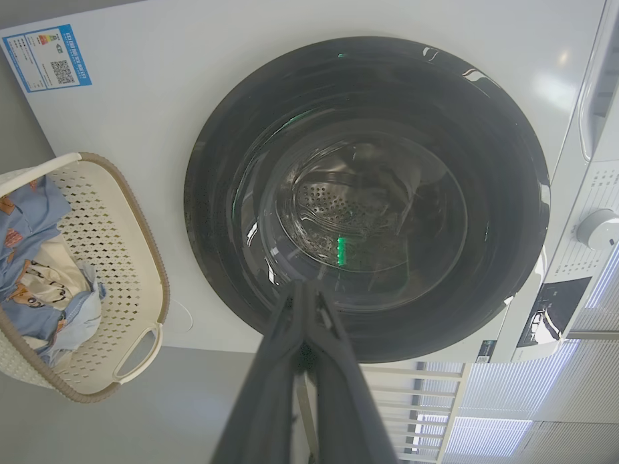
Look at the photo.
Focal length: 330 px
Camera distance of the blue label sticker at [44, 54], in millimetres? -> 384 mm.
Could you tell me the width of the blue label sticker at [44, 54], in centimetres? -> Around 6.7 cm across.
